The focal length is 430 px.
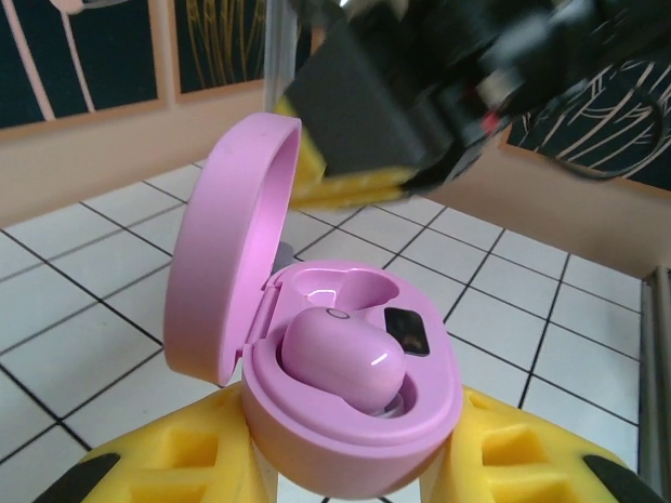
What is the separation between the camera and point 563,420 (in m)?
0.386

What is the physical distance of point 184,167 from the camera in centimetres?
72.2

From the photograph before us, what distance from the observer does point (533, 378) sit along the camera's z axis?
16.72 inches

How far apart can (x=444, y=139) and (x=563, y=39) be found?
0.212ft

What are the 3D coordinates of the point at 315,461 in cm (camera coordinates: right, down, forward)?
(-0.3, 3.1, 6.3)

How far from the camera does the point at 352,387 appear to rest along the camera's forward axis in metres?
0.066

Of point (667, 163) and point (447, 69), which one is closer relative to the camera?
point (447, 69)

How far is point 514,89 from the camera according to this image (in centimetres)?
14.6

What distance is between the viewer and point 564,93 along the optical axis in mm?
182

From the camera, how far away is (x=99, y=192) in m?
0.624

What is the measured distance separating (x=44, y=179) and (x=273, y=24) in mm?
483

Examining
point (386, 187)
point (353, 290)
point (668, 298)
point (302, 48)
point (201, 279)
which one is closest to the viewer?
point (201, 279)

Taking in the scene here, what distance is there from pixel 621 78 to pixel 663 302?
0.310 m

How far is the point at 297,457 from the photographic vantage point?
6.4 centimetres

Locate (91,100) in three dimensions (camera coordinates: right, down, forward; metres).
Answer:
(-0.325, -0.202, 0.566)

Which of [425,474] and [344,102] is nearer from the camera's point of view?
[425,474]

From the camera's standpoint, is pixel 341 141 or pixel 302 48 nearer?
pixel 341 141

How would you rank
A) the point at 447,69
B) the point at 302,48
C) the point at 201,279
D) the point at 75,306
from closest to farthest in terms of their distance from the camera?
the point at 201,279
the point at 447,69
the point at 75,306
the point at 302,48

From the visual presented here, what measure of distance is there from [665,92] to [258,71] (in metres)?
0.654

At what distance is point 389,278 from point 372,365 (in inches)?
1.62

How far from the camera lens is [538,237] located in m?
0.726

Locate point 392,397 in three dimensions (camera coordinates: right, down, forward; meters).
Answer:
(0.009, 0.024, 0.070)

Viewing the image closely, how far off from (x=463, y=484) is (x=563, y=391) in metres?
0.427
